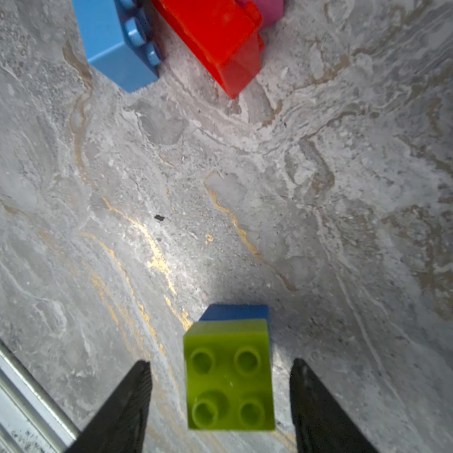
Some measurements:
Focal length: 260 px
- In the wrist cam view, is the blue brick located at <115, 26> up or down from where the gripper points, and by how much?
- 10.9 cm up.
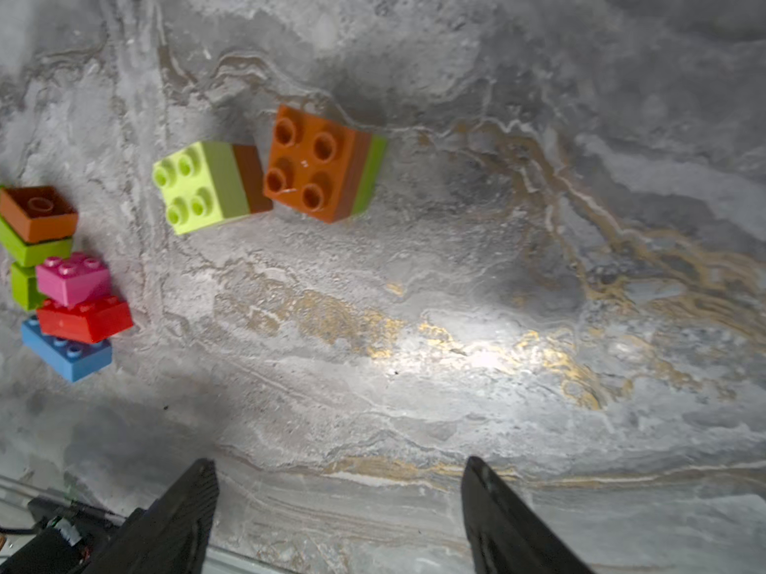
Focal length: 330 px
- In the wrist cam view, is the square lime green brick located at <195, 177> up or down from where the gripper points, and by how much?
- 6.4 cm up.
